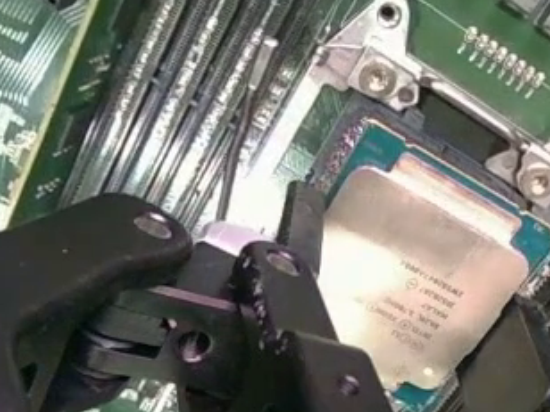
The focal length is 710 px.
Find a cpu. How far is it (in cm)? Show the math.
Location: (418, 268)
Edge pixels: (329, 199), (490, 327)
Apparent span = √((490 - 329)² + (327 - 199)²) = 206 px
Physical span ≈ 4.3 cm
Depth = focal length × physical span / apparent span = 710 × 4.3 / 206 = 14.8 cm
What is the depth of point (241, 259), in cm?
11.3
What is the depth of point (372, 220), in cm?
13.8
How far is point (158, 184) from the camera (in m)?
0.182
